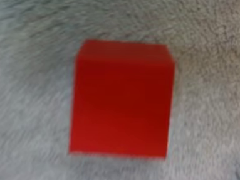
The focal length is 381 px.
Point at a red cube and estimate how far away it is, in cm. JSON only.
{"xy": [121, 98], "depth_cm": 15.3}
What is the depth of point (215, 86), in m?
0.19
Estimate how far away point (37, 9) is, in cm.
18.4
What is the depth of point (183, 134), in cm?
19.7
